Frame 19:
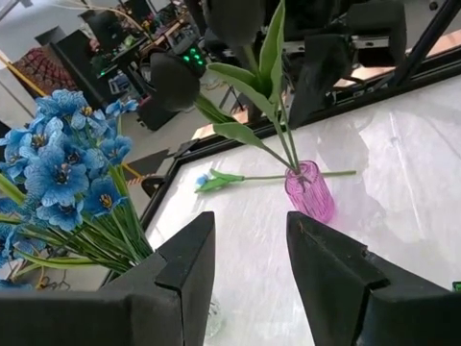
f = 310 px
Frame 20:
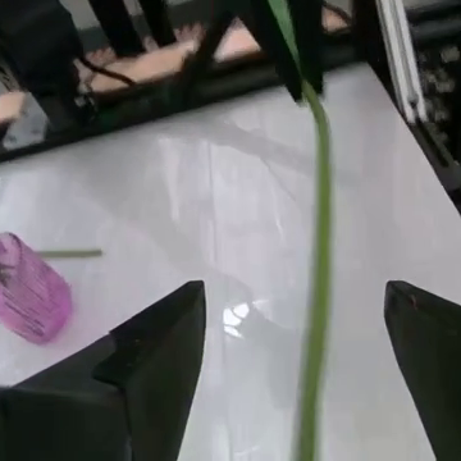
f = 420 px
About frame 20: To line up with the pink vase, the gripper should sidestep left.
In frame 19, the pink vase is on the right.
